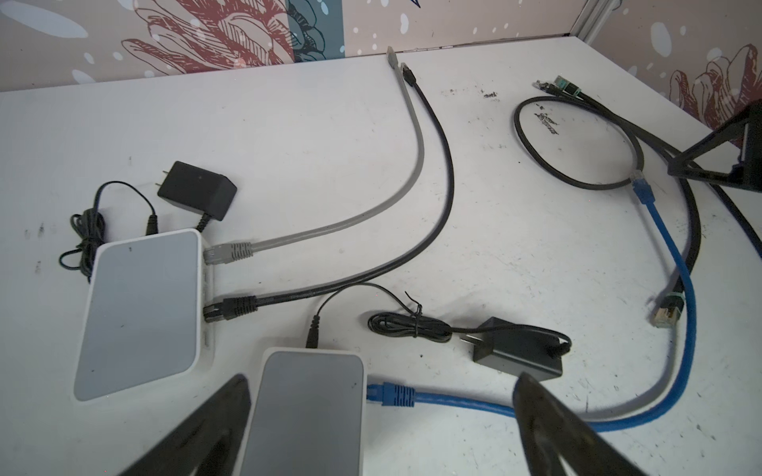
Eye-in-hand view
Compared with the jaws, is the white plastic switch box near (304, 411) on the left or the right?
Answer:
Left.
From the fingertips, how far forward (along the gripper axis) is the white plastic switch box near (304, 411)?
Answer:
39 mm.
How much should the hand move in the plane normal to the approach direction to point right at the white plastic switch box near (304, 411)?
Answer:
44 mm to the left / 77 mm down.
